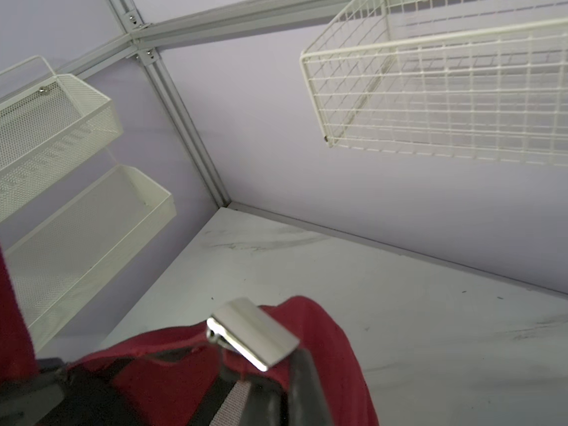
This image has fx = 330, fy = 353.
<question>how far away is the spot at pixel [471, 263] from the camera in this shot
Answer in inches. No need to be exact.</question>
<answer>About 20 in from the camera.</answer>
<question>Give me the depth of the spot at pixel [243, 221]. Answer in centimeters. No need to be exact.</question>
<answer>It's roughly 75 cm from the lens.</answer>
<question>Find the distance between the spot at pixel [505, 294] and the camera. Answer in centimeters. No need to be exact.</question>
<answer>Approximately 46 cm.</answer>
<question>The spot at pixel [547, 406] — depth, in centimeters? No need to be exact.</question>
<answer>38 cm from the camera.</answer>
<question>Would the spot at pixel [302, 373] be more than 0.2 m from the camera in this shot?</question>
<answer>no</answer>
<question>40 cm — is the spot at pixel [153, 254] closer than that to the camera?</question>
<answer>no</answer>
